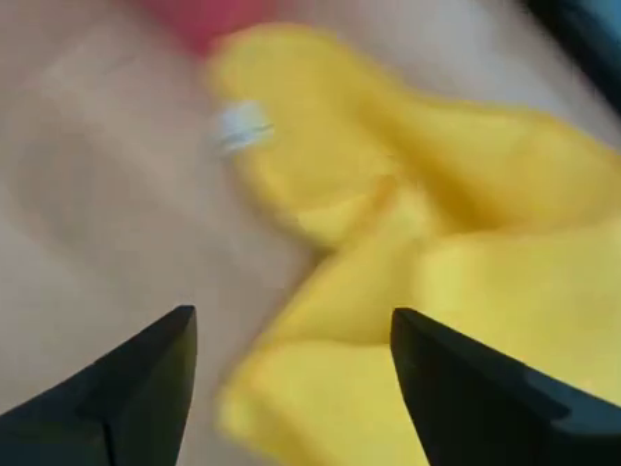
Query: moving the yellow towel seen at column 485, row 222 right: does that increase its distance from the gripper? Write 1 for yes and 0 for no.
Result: 1
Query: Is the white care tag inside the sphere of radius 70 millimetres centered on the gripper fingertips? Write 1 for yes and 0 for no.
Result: 0
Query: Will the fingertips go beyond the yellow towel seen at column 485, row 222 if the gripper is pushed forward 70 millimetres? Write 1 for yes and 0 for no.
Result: 0
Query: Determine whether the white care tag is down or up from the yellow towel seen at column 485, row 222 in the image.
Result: up
